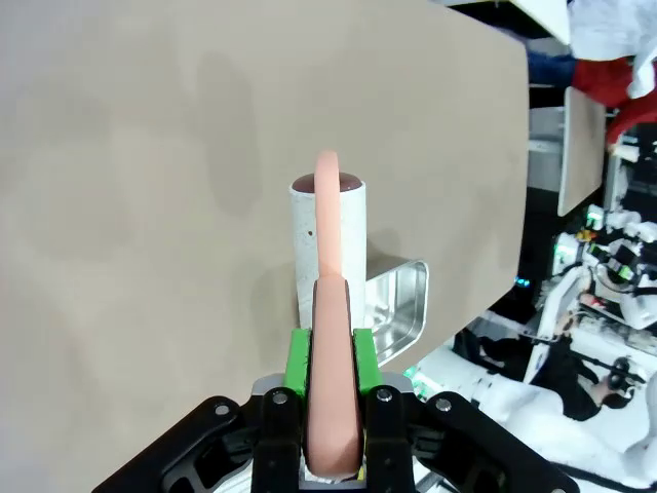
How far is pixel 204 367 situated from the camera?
357 millimetres

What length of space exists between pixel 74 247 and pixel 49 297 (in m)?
0.05

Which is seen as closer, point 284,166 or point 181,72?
point 181,72

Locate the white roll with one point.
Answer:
[352,242]

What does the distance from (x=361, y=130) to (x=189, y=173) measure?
0.21 metres

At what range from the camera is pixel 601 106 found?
5.754 feet

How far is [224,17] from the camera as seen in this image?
282 mm

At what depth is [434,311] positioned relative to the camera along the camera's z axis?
627 millimetres

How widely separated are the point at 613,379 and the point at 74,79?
211.3 cm

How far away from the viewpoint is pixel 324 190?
0.557ft

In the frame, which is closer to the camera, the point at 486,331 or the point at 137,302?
the point at 137,302

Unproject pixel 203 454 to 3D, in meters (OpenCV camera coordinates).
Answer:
(-0.034, 0.055, 0.088)

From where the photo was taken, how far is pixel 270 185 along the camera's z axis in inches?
14.17

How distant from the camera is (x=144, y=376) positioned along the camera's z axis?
0.31 metres

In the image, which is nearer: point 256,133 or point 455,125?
point 256,133

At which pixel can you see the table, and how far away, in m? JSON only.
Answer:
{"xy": [124, 154], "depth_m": 0.263}

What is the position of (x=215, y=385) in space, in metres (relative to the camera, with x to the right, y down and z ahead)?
(-0.120, 0.142, 0.370)

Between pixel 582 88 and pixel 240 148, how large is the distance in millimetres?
1888

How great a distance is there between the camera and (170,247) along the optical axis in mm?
308
